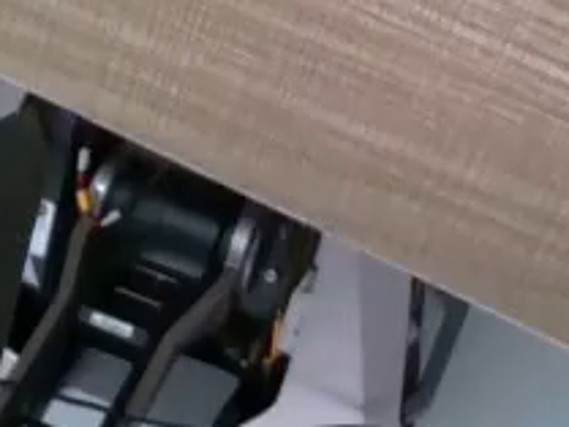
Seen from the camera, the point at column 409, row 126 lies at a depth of 238 mm.
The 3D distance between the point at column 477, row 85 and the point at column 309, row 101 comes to 46 mm.
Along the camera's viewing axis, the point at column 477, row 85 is 230 mm out.
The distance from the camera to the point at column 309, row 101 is 243 mm.
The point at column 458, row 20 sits 227 mm from the camera.
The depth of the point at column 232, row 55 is 245 mm.
